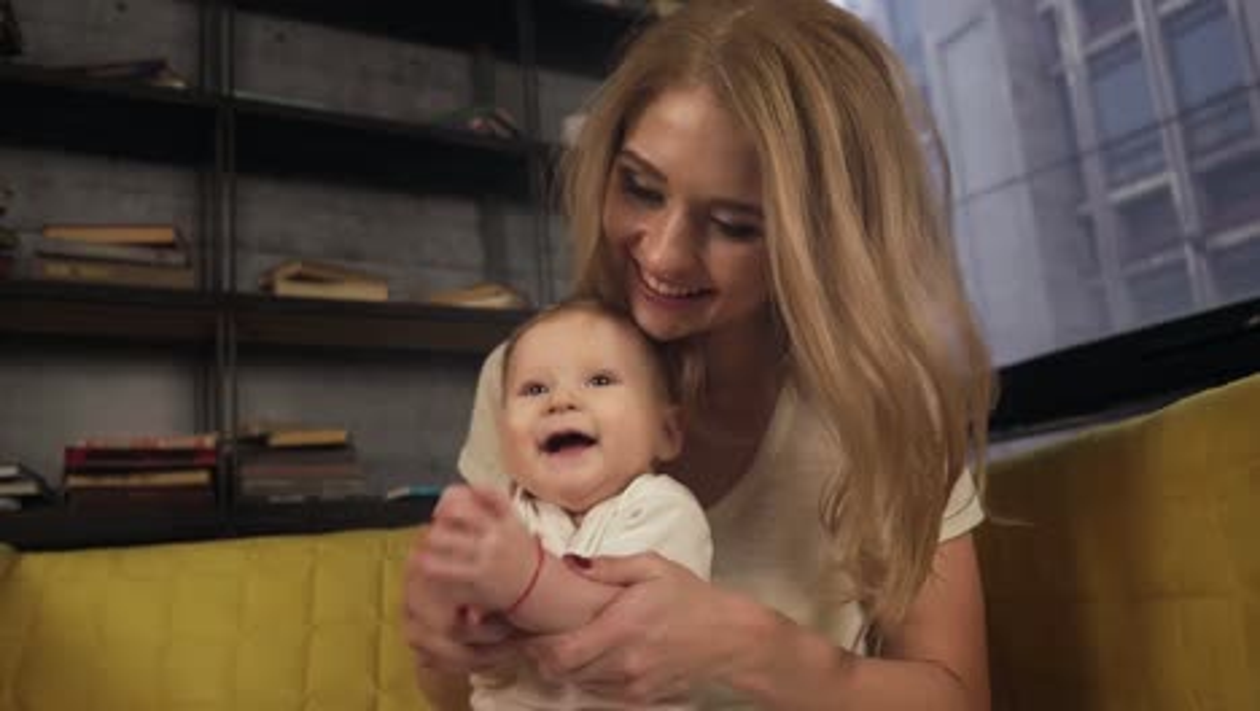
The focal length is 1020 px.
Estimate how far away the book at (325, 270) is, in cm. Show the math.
Edge pixels: (264, 274), (385, 278)
Actual size ≈ 30.1 cm
Size in the image = √((385 − 264)² + (278 − 274)²) = 121 px
Depth = focal length × actual size ÷ size in the image = 1020 × 30.1 ÷ 121 = 253.7 cm
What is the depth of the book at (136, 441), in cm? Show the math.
Edge pixels: (72, 445), (217, 441)
Actual size ≈ 32.0 cm
Size in the image = √((217 − 72)² + (445 − 441)²) = 145 px
Depth = focal length × actual size ÷ size in the image = 1020 × 32.0 ÷ 145 = 225.1 cm
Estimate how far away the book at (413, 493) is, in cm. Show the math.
Edge pixels: (387, 493), (442, 491)
Actual size ≈ 13.5 cm
Size in the image = √((442 − 387)² + (493 − 491)²) = 55 px
Depth = focal length × actual size ÷ size in the image = 1020 × 13.5 ÷ 55 = 250.4 cm
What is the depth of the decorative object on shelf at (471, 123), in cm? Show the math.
Edge pixels: (433, 118), (520, 135)
Actual size ≈ 25.5 cm
Size in the image = √((520 − 433)² + (135 − 118)²) = 89 px
Depth = focal length × actual size ÷ size in the image = 1020 × 25.5 ÷ 89 = 292.2 cm
